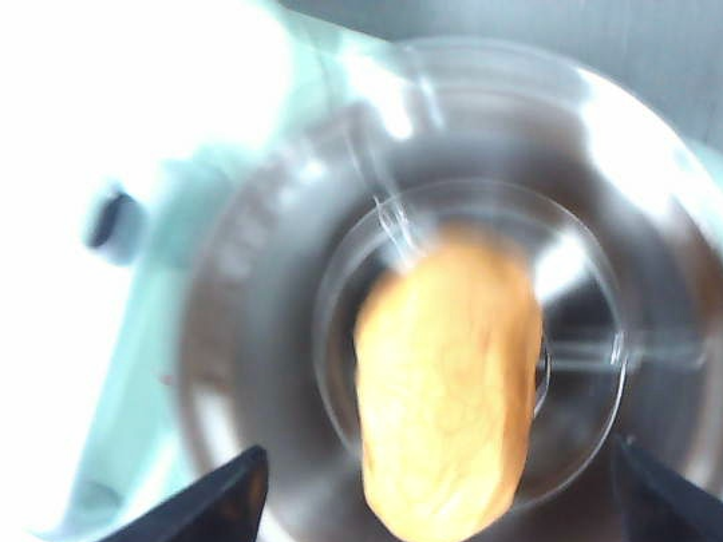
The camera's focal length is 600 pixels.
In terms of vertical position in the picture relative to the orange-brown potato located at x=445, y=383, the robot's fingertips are further down.
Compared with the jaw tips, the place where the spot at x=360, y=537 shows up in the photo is lower.
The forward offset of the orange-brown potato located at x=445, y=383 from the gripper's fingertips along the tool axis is 1.8 inches.
